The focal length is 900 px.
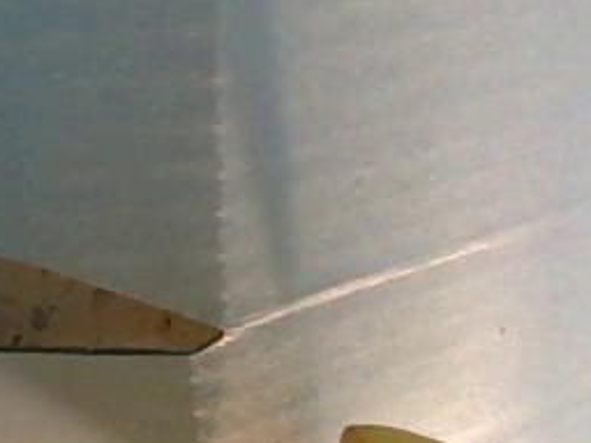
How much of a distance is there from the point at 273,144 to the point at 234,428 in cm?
3.7

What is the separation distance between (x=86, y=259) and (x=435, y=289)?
2.12 inches

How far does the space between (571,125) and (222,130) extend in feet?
0.20

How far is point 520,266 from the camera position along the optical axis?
142 millimetres

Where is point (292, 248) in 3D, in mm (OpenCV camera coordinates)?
(-1, 3, 111)

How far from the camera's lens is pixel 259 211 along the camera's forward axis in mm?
106

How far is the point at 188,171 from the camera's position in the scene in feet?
0.32

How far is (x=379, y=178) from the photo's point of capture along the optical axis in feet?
0.38

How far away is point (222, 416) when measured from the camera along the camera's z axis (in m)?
0.11

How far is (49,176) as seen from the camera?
90 millimetres

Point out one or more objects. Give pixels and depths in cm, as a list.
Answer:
- blank [65,430]: 10.0 cm

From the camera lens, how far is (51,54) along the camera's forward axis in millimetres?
85

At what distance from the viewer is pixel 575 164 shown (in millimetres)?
143

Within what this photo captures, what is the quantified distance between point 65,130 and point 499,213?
0.07 m

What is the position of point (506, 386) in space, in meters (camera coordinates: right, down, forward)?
(0.032, 0.025, 0.150)
